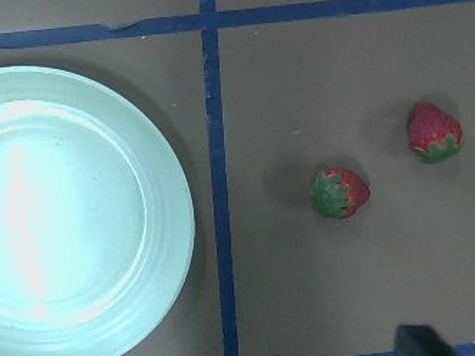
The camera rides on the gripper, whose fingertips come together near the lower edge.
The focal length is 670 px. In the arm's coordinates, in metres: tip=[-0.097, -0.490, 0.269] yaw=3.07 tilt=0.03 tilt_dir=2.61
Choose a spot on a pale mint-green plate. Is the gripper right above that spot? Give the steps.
Pale mint-green plate: at (30, 217)
Spot straight below the gripper: (160, 153)
Error right in the image ~ -0.082 m
Error up in the image ~ -0.043 m
Image right, in the arm's axes = (cos(yaw), sin(yaw)) = (cos(3.07), sin(3.07)) = (-0.997, 0.072)
Image up, in the arm's axes = (-sin(yaw), cos(yaw)) = (-0.072, -0.997)
Move = error right * image right + error up * image up = -0.082 * (-0.997, 0.072) + (-0.043) * (-0.072, -0.997) = (0.085, 0.037) m
Goal = tip + move = (-0.097, -0.490) + (0.085, 0.037) = (-0.012, -0.453) m
Length of the move = sqrt(0.085**2 + 0.037**2) = 0.093 m
Lined up (within 0.02 m)? 0.093 >= 0.02, so no
